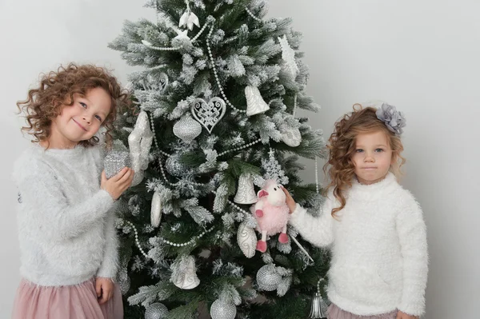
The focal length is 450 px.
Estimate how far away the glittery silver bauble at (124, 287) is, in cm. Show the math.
Opposite edges: (124, 278), (124, 295)
Real size ~ 5.3 cm
Apparent size = 295 - 278 = 17 px
Distance from the camera = focal length * real size / apparent size = 450 * 5.3 / 17 = 140.3 cm
